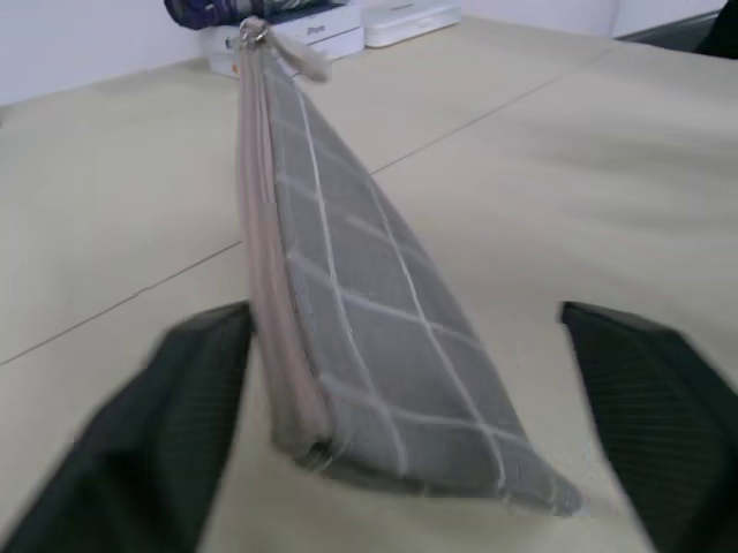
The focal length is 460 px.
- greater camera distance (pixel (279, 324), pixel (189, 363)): pixel (279, 324)
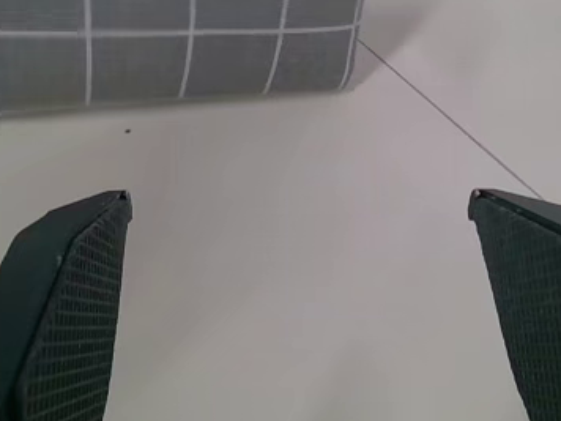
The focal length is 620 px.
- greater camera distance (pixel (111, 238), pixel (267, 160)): pixel (267, 160)
